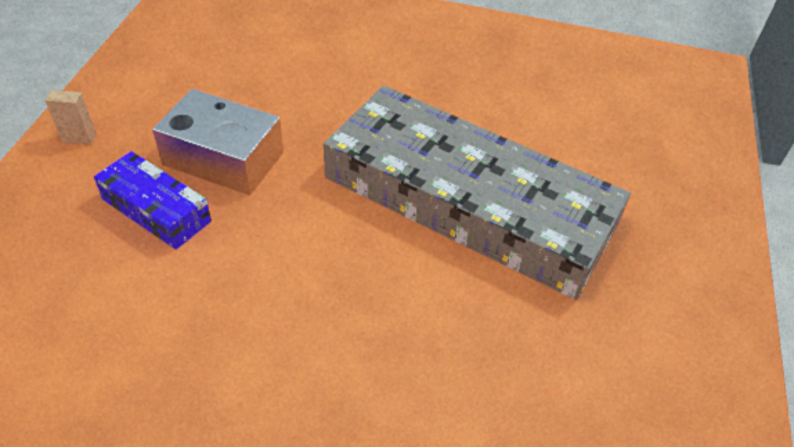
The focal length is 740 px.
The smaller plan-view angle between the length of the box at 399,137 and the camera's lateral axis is 32°.
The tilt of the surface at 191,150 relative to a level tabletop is 89°.
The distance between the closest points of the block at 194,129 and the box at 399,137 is 2.0 inches.
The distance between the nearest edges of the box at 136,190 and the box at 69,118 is 2.4 inches.
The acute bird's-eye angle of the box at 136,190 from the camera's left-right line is 37°.
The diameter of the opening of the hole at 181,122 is 0.8 inches.
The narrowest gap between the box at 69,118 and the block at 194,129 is 2.8 inches.
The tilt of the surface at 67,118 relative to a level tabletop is 90°.
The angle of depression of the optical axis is 49°.
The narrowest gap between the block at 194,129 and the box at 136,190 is 0.8 inches.
